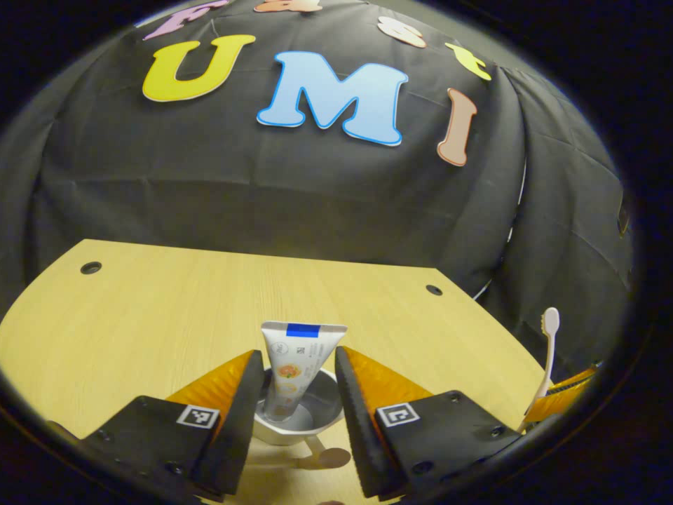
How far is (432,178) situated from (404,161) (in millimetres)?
104

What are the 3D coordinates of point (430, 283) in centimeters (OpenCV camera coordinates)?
(31.6, 11.4, 70.0)

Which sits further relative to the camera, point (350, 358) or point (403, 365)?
point (403, 365)

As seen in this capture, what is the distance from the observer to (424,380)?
310 millimetres

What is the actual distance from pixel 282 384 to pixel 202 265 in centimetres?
39.8

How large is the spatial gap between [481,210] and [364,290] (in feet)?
1.602

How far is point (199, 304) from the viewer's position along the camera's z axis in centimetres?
31.8

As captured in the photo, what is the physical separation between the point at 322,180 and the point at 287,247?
0.235 metres

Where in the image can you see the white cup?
(300,421)

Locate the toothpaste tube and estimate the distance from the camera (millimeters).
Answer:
(293, 368), 128 millimeters

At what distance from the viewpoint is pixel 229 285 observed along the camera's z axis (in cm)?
39.5

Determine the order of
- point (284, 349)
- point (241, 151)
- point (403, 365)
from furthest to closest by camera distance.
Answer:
point (241, 151) → point (403, 365) → point (284, 349)

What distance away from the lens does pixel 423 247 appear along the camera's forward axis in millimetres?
708

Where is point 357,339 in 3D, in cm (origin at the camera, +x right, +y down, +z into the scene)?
(4.1, 17.3, 37.1)

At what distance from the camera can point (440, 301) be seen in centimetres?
60.9

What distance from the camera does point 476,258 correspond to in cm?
68.0

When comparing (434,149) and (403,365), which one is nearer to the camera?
(403,365)

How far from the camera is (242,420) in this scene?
0.063 meters

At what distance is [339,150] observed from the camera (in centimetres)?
54.2
